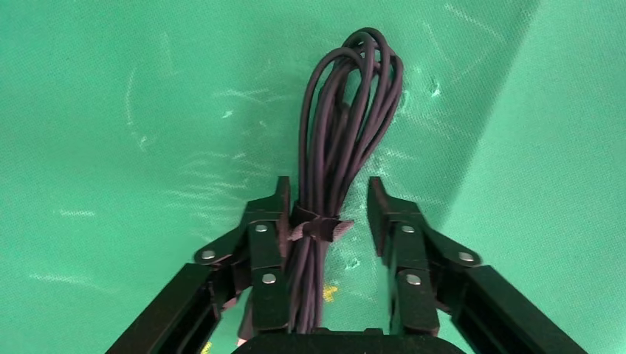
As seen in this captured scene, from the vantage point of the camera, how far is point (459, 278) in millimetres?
101

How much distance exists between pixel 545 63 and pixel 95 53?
22.3 cm

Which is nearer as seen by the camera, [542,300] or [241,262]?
[241,262]

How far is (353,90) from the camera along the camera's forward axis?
158 mm

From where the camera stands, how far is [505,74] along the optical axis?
0.160 metres

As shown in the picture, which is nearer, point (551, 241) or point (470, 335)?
point (470, 335)

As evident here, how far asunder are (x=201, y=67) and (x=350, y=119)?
7.9 cm

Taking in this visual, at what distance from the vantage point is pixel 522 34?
15.5 cm

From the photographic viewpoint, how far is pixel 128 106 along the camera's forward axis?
16.3 cm

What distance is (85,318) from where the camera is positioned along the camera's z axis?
19.6 cm

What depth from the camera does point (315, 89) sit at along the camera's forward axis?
0.160 meters

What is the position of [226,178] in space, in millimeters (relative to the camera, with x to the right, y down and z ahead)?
(-47, -1, 173)

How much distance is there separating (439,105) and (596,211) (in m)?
0.111

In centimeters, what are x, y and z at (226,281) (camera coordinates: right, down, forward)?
(-2.9, 3.4, 10.8)

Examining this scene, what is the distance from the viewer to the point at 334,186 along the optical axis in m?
0.154

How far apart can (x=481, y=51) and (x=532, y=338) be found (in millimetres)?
134

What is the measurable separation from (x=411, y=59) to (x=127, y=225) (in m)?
0.177

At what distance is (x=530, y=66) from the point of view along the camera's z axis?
15.9 centimetres

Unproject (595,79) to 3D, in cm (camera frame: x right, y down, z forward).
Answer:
(14.2, -5.1, 16.1)

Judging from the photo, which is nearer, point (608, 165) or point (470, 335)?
point (470, 335)

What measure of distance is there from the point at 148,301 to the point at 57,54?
142mm
